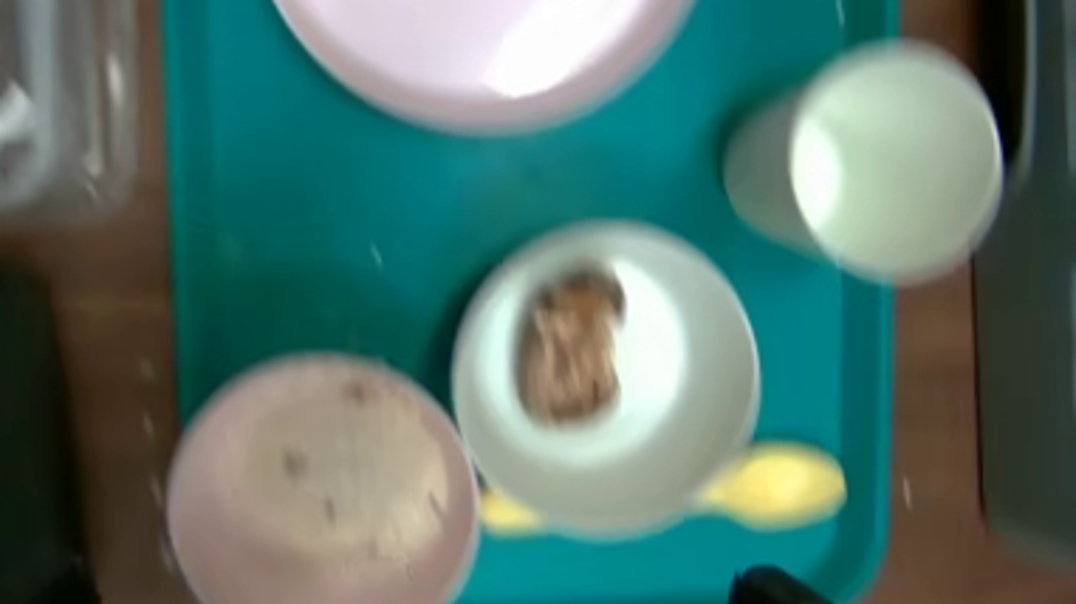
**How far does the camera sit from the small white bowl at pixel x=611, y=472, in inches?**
15.3

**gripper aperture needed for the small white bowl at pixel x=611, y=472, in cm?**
12.0

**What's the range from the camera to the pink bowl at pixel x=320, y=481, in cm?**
38.5

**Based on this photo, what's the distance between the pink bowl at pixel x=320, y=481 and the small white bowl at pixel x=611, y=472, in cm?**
12.3

